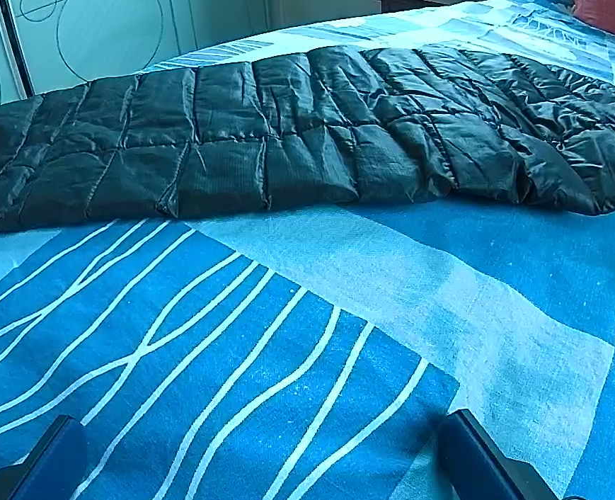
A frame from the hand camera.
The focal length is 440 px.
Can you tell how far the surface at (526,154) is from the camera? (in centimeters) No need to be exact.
18 centimeters
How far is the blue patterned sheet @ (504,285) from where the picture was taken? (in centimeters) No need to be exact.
14 centimeters
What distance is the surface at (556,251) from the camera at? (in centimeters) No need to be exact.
15 centimeters
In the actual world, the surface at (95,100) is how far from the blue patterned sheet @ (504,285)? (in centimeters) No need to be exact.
25 centimeters
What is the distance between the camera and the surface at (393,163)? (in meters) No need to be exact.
0.18 meters
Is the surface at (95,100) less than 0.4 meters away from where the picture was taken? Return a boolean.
true
